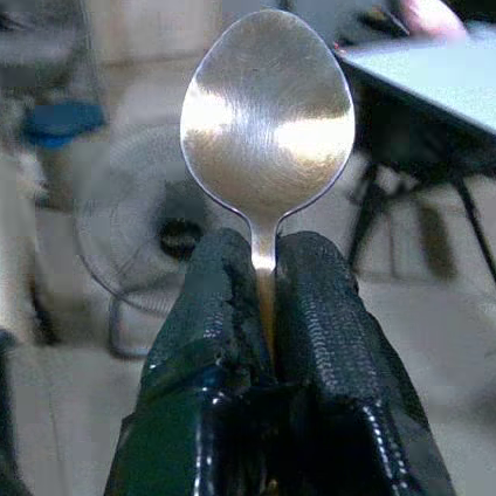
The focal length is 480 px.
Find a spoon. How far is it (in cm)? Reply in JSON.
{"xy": [267, 133], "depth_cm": 11.5}
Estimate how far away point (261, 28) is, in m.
0.120
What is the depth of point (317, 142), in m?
0.114
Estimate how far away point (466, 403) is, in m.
0.900
